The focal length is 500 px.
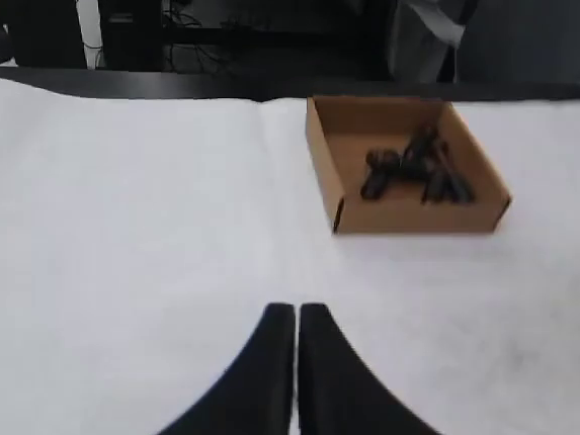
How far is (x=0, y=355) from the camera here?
0.305 m

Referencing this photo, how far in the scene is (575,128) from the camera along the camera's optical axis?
1.984 ft

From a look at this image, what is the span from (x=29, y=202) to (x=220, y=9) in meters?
2.141

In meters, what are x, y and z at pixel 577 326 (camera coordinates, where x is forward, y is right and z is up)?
(0.383, 0.217, -0.082)

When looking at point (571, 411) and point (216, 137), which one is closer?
point (571, 411)

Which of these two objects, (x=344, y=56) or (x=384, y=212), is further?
(x=344, y=56)

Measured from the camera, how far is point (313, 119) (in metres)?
0.487

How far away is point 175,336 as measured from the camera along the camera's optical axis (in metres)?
0.330

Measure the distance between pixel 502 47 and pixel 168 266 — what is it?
102.2 centimetres

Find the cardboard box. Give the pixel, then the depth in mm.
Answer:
(422,216), 407 mm

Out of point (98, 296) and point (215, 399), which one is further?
point (98, 296)

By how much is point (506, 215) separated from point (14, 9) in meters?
1.341

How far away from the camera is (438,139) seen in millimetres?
533

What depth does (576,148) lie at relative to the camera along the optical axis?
574 mm

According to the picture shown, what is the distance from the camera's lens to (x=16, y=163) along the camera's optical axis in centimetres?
43.5

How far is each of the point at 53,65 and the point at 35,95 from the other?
1026mm

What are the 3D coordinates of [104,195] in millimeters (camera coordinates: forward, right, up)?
(419, -155, 18)

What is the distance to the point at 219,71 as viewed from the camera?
2.007 m
